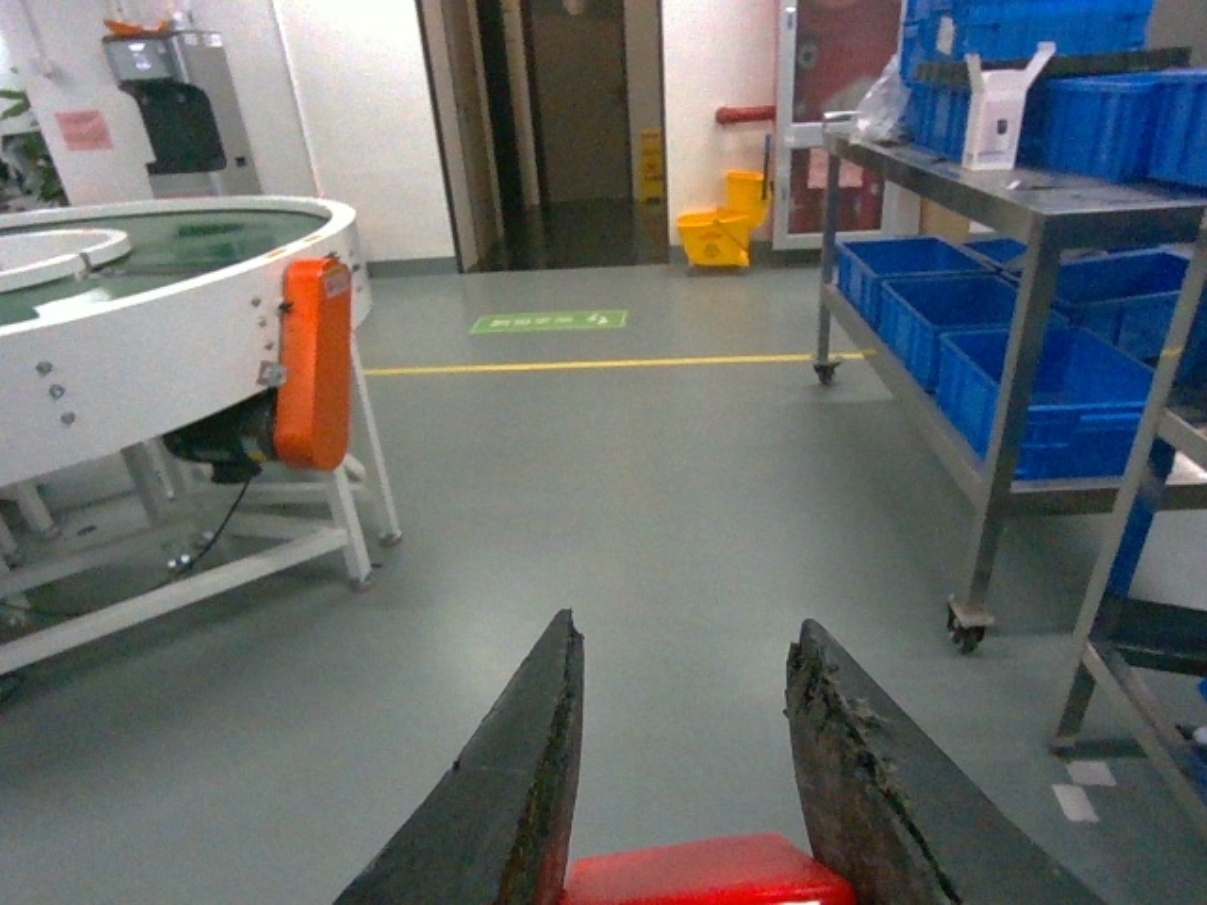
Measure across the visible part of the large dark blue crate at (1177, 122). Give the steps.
Real size ≈ 18.9 cm
Opposite edges: (1177, 72), (1177, 181)
Size in the image = 181 - 72 = 109 px
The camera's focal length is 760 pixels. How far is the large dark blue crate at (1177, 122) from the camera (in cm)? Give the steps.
Distance from the camera = focal length × real size / size in the image = 760 × 18.9 / 109 = 131.8 cm
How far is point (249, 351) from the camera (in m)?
1.46
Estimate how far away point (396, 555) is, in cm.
202.2
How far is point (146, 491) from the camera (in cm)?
190.4
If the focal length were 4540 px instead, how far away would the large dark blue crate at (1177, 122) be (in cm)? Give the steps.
Distance from the camera = focal length × real size / size in the image = 4540 × 18.9 / 109 = 787.2 cm
